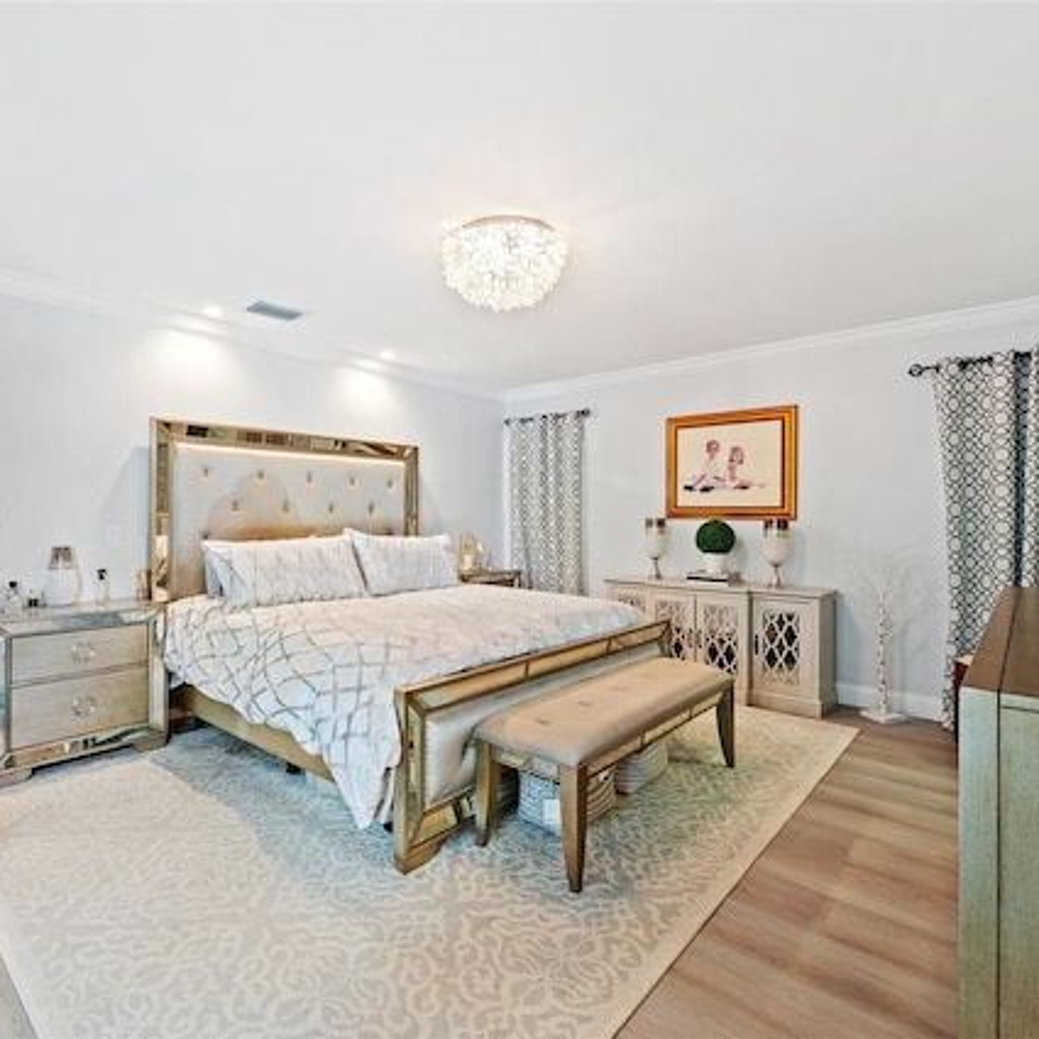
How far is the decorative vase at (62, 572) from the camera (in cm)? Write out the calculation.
Edge pixels: (62, 545), (62, 606)
True span ~ 31.9 cm
Apparent span = 606 - 545 = 61 px
Focal length ~ 670 px
Distance = focal length * true span / apparent span = 670 * 31.9 / 61 = 350.4 cm
